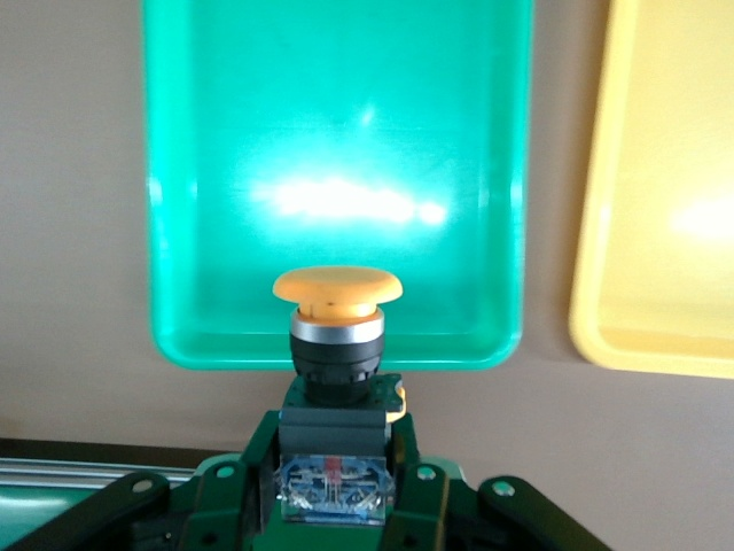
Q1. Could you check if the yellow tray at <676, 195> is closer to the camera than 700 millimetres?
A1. yes

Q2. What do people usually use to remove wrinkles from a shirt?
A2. A clothes iron

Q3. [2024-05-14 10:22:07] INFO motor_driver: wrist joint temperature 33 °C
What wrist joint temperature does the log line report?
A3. 33 °C

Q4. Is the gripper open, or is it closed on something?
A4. It is closed around the lower part of a push-button switch.

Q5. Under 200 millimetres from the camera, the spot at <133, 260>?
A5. no

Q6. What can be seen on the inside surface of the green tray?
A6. It is smooth and shiny, with a bright white glare from a light.

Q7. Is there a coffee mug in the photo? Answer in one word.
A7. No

